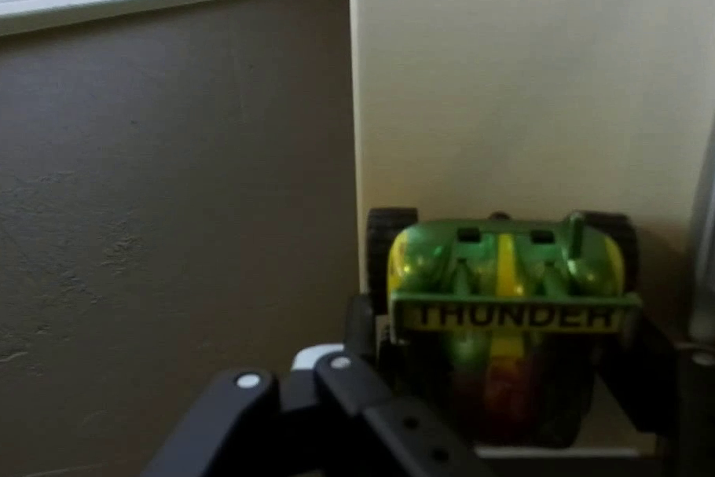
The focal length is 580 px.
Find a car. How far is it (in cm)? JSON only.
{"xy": [502, 292], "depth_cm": 12.7}
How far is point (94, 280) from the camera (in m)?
0.282
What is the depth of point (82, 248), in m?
0.293
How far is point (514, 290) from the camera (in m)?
0.127
